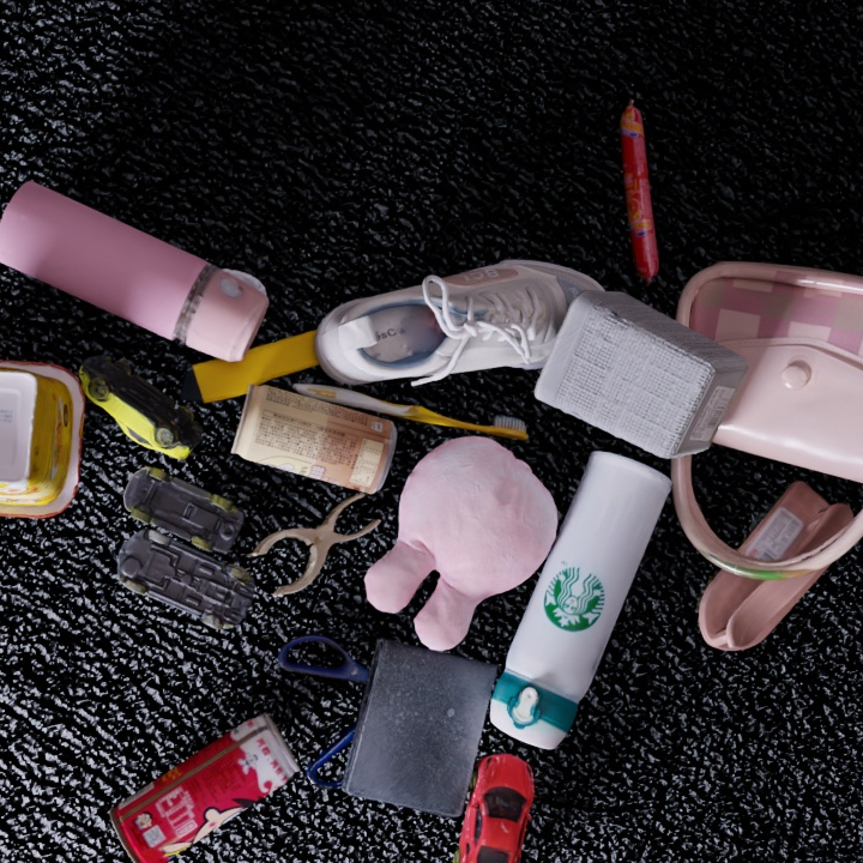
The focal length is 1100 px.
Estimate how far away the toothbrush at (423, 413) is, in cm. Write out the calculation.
Edge pixels: (295, 389), (527, 431)
Physical size across the line of sight ≈ 18.5 cm
Size in the image = √((527 - 295)² + (431 - 389)²) = 236 px
Depth = focal length × physical size / size in the image = 1100 × 18.5 / 236 = 86.2 cm
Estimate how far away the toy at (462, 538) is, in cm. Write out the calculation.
Edge pixels: (504, 447), (380, 611)
Physical size across the line of sight ≈ 15.7 cm
Size in the image = √((504 - 380)² + (611 - 447)²) = 206 px
Depth = focal length × physical size / size in the image = 1100 × 15.7 / 206 = 83.8 cm
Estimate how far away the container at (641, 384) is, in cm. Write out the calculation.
Edge pixels: (557, 335), (726, 415)
Physical size across the line of sight ≈ 13.8 cm
Size in the image = √((726 - 557)² + (415 - 335)²) = 187 px
Depth = focal length × physical size / size in the image = 1100 × 13.8 / 187 = 81.2 cm
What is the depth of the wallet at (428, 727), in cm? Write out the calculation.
Edge pixels: (437, 652), (401, 807)
Physical size across the line of sight ≈ 12.1 cm
Size in the image = √((437 - 401)² + (807 - 652)²) = 159 px
Depth = focal length × physical size / size in the image = 1100 × 12.1 / 159 = 83.7 cm
